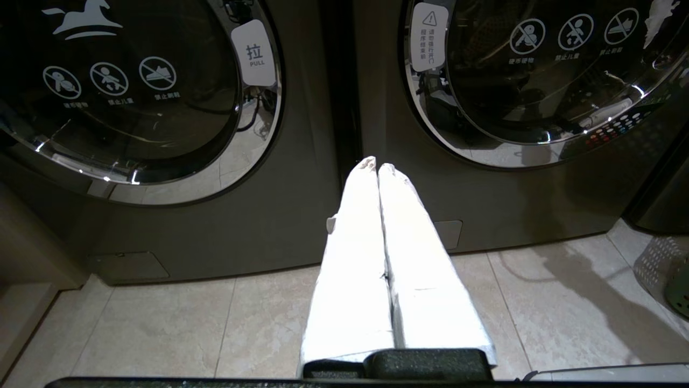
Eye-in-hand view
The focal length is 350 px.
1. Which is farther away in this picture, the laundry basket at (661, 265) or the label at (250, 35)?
The laundry basket
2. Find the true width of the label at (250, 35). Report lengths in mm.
53 mm
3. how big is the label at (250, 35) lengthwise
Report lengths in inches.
3.7 in
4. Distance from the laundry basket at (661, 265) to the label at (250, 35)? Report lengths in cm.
103.4 cm
